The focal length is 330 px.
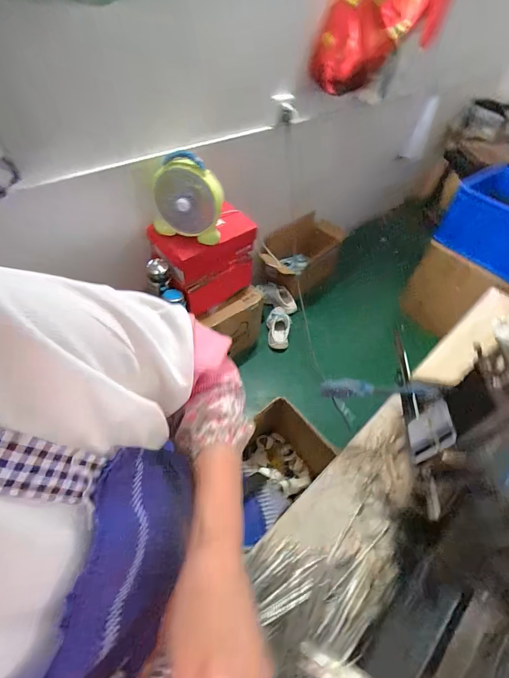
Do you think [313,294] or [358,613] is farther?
[313,294]

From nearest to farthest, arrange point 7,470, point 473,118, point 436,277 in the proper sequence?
point 7,470 → point 436,277 → point 473,118

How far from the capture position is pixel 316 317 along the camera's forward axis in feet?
5.330

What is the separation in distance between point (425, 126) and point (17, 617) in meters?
2.331

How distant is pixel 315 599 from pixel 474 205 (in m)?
1.515

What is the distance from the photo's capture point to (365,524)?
1.527 ft

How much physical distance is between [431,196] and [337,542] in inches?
94.80

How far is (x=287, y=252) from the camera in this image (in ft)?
5.616

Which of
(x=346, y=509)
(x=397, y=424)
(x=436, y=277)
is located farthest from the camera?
(x=436, y=277)

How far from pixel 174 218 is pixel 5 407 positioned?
99.5 cm

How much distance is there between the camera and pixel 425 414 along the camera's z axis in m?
0.449

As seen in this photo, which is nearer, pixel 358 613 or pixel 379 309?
pixel 358 613

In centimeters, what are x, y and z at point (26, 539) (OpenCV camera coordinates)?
(-11.8, 10.4, 16.9)

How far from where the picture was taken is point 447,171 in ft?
6.599

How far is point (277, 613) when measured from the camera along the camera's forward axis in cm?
38.3

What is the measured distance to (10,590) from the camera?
16.3cm

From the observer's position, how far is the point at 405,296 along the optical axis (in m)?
1.640

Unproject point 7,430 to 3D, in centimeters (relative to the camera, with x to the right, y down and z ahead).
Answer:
(-12.4, 4.6, 16.4)

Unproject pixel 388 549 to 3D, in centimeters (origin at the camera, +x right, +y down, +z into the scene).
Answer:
(18.3, 28.9, 44.7)

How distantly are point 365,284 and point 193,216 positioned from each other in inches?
37.13

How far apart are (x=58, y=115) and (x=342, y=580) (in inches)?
59.38

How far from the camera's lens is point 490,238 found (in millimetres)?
1339

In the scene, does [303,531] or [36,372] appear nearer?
[36,372]
